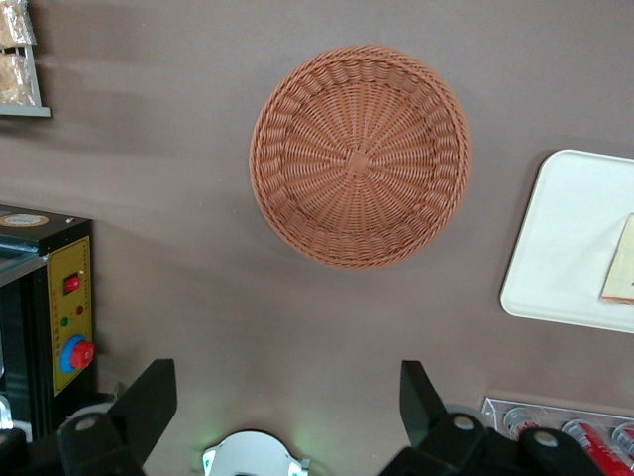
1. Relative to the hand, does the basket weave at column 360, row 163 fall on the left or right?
The answer is right.
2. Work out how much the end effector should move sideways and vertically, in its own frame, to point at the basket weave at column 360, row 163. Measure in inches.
It's 2.9 inches to the right and 4.0 inches up.
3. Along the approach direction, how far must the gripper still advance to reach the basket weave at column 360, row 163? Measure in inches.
Looks like 16.2 inches.
